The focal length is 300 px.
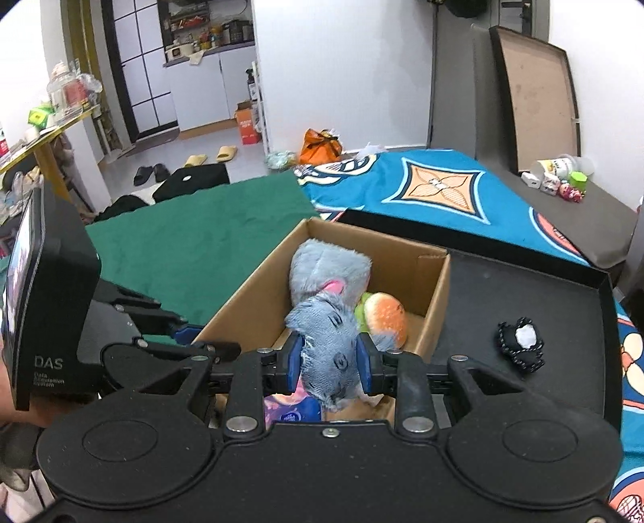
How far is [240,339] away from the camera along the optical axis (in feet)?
0.83

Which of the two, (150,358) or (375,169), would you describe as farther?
(375,169)

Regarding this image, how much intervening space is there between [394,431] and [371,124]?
64.76 inches

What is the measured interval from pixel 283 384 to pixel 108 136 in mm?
3338

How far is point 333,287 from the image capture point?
0.25m

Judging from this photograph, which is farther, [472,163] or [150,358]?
[472,163]

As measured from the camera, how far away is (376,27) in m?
1.12

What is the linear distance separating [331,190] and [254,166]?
128.7cm

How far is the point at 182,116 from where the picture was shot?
85.61 inches

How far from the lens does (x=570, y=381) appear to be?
0.758 feet

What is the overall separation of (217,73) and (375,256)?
8.237 feet

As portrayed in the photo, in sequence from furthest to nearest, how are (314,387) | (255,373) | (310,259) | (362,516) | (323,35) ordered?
(323,35), (310,259), (314,387), (255,373), (362,516)

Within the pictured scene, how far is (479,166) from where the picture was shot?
577 millimetres

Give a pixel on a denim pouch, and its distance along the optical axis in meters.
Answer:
(330, 354), 0.126 meters

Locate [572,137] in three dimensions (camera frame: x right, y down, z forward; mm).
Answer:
(757, -401, 648)

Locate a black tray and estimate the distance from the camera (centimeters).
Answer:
[555,314], 29.4 centimeters

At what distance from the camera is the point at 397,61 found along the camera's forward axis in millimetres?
1260

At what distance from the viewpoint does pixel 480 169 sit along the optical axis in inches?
22.06

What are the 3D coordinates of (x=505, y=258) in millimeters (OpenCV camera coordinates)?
(237, -10, 359)
